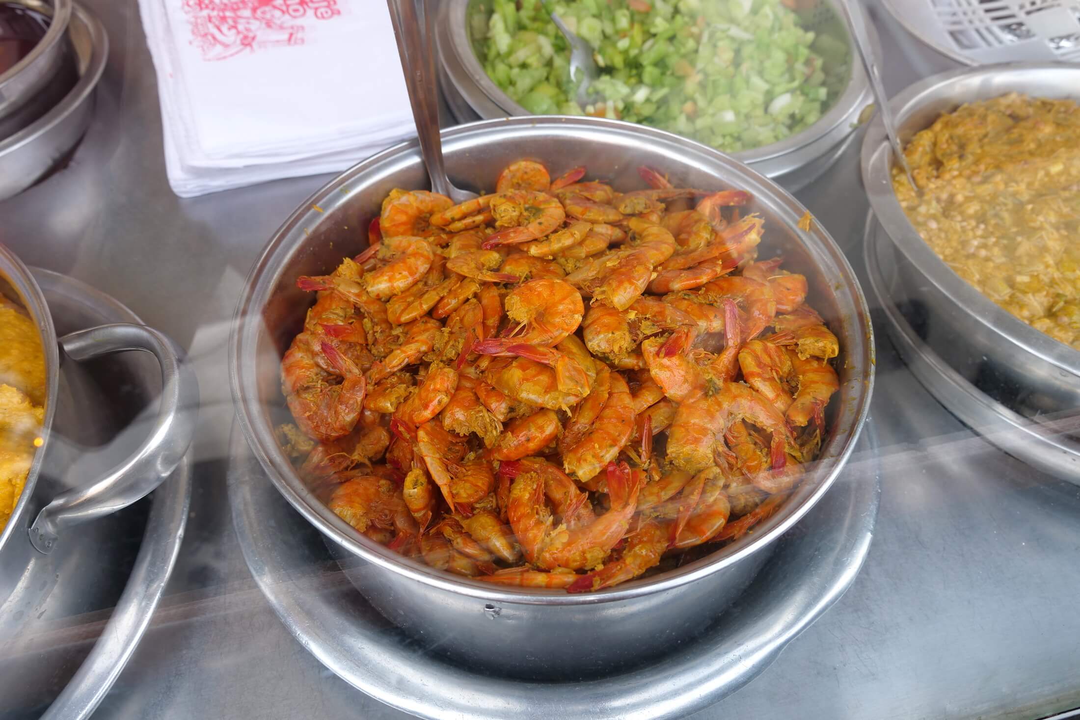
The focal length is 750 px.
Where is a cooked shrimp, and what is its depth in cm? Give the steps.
Location: (716, 422)
Endpoints: (667, 442), (773, 406)
Apparent size = sqrt((773 - 667)^2 + (442 - 406)^2) = 112 px
Physical size: about 5.6 cm
Depth = focal length * physical size / apparent size = 750 * 5.6 / 112 = 37.5 cm
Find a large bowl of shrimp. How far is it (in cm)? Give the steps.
Location: (554, 385)
Endpoints: (234, 393), (870, 380)
Apparent size = sqrt((870 - 234)^2 + (393 - 380)^2) = 636 px
Physical size: about 32.9 cm
Depth = focal length * physical size / apparent size = 750 * 32.9 / 636 = 38.8 cm
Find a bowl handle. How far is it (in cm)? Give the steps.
Location: (150, 448)
Endpoints: (46, 554), (165, 336)
Apparent size = sqrt((165 - 46)^2 + (554 - 336)^2) = 248 px
Physical size: about 11.0 cm
Depth = focal length * physical size / apparent size = 750 * 11.0 / 248 = 33.3 cm
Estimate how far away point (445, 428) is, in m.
0.379
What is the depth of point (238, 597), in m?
0.371
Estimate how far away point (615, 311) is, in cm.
39.2
